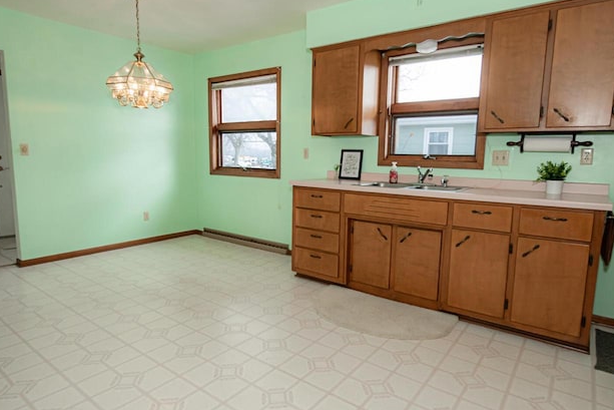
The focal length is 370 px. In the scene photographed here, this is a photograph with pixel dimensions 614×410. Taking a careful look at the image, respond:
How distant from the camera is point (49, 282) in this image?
3.40 metres

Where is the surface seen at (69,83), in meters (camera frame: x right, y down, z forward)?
(-2.58, -1.32, 4.00)

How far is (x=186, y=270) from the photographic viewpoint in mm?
3805

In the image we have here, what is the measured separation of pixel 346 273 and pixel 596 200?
6.13ft

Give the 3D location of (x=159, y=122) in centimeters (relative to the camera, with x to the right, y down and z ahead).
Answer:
(-195, -109, 488)

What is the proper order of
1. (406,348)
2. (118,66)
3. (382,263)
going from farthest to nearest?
1. (118,66)
2. (382,263)
3. (406,348)

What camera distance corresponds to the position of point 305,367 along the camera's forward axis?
210 centimetres

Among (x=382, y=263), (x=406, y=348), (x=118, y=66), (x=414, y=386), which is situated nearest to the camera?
(x=414, y=386)

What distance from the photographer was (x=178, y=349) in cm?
228

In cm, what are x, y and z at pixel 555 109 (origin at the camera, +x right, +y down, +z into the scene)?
(166, -63, 245)

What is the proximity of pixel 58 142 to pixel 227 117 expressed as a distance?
1.99m

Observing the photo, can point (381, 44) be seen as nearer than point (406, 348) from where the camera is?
No

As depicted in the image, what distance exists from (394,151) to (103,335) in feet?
9.32

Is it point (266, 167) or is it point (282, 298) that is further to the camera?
point (266, 167)

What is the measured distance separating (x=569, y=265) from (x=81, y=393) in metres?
2.84

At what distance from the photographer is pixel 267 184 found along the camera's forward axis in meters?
4.58

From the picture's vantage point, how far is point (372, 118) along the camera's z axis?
3.43 m

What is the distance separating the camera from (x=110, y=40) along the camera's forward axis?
4277mm

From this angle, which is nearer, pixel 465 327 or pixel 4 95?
pixel 465 327

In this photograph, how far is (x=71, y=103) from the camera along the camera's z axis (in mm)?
4036

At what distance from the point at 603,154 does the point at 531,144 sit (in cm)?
45

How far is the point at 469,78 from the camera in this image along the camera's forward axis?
3.10m

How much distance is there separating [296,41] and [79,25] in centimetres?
235
